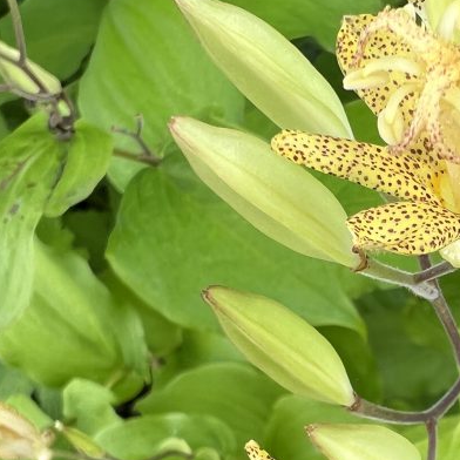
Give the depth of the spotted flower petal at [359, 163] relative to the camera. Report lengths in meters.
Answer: 0.204
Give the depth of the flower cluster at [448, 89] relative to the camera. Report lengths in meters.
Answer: 0.205
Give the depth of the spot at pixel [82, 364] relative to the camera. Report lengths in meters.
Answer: 0.344
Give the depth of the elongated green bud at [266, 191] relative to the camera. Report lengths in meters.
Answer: 0.209
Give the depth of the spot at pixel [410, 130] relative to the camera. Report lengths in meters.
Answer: 0.204
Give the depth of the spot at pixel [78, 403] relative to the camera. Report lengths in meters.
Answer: 0.331
